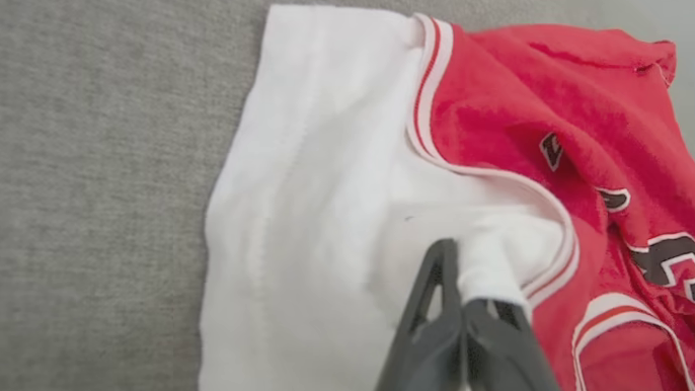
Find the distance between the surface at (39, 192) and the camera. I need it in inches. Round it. About 5 in
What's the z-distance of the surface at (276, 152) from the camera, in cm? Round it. About 14 cm
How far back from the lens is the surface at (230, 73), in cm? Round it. About 15 cm
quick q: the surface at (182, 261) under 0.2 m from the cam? Yep
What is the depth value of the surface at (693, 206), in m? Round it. About 0.22 m
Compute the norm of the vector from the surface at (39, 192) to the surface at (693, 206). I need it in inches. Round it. About 10 in
